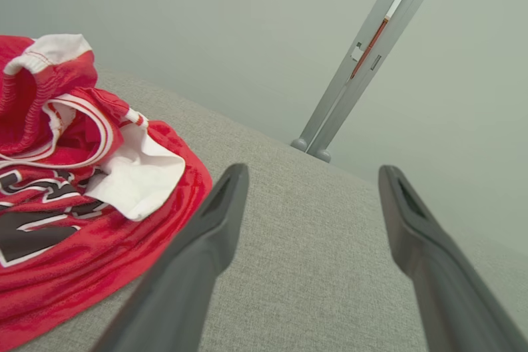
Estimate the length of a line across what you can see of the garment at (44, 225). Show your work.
Actual span ≈ 17.4 cm
Opposite edges: (44, 36), (44, 332)
Span in pixels = 332 - 36 = 296 px
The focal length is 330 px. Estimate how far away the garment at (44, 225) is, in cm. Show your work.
Depth = focal length · actual span / span in pixels = 330 · 17.4 / 296 = 19.4 cm
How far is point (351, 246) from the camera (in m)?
0.34
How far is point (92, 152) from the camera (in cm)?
22.0
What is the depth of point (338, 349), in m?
0.24
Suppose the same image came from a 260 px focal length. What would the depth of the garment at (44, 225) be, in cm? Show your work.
Depth = focal length · actual span / span in pixels = 260 · 17.4 / 296 = 15.3 cm
